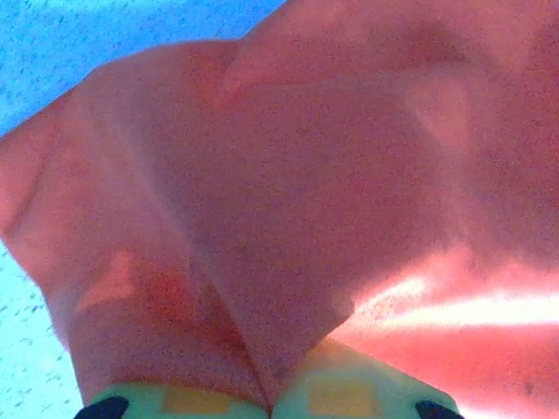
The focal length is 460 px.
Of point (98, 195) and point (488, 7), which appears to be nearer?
point (98, 195)

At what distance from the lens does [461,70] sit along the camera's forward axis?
262mm

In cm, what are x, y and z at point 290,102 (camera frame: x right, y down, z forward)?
(0.5, -5.4, 22.7)

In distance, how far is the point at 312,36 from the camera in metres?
0.257

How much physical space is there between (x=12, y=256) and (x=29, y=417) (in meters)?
0.089

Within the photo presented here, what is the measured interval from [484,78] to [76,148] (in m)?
0.235

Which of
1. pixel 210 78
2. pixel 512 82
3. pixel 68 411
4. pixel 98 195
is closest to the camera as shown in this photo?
pixel 98 195

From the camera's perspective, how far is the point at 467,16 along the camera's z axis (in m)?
0.279

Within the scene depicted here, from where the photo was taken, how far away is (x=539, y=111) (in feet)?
0.912

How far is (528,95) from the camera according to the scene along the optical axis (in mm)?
280

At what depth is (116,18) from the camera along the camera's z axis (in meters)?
0.269

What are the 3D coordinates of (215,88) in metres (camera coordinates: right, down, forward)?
(-0.033, -0.062, 0.230)

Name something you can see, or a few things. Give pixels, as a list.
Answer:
- cloth (357, 173)

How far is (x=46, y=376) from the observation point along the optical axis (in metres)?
0.253

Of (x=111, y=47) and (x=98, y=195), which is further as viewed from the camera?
(x=111, y=47)

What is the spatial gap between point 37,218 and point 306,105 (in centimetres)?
14.9

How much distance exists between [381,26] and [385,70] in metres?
0.033

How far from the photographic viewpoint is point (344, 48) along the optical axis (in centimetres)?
26.0
